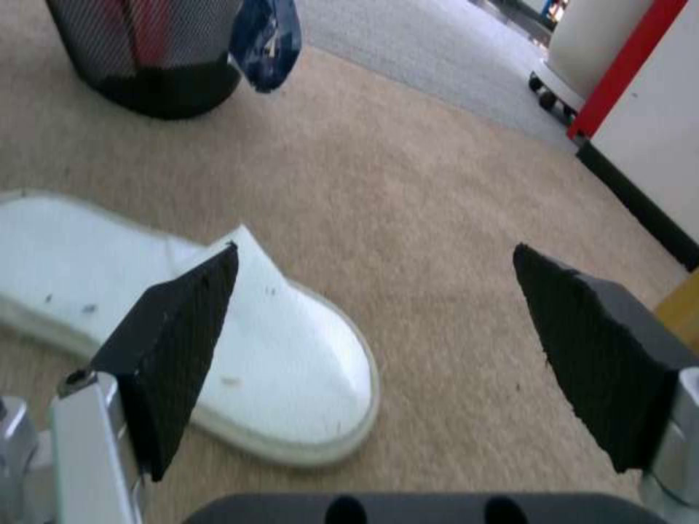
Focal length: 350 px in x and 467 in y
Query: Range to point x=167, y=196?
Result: around 12.4 inches
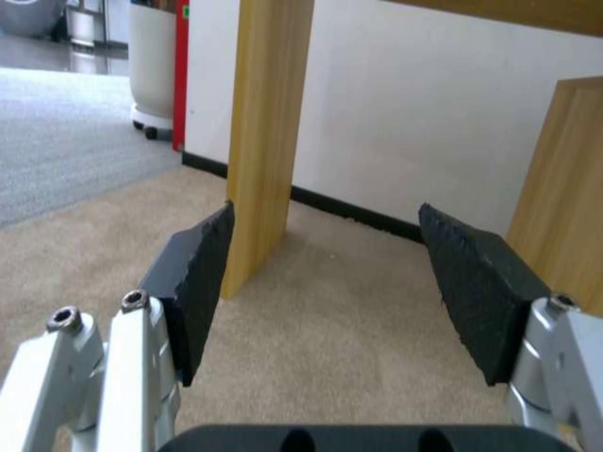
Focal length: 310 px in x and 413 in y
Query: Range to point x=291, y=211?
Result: around 47.8 inches
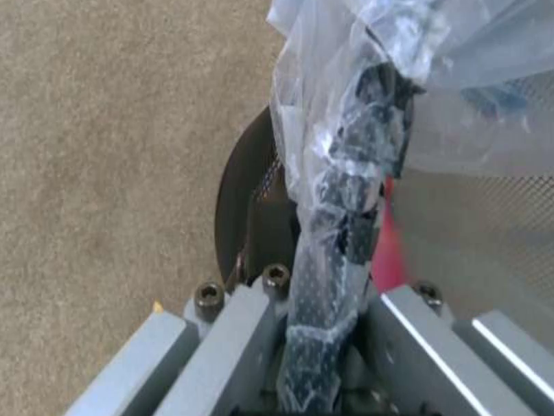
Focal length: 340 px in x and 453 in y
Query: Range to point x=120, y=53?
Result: around 14.0 inches
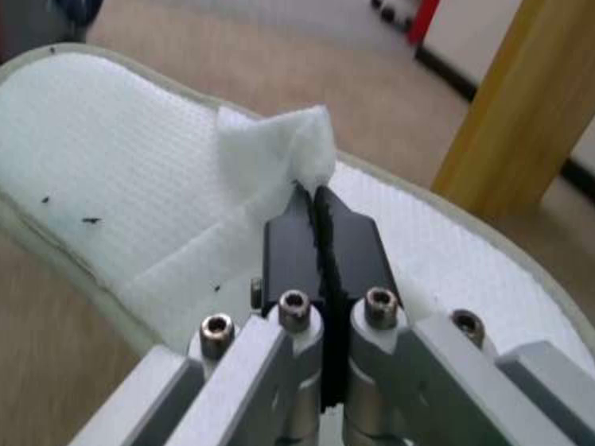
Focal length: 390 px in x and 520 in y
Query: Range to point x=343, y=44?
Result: around 44.5 inches
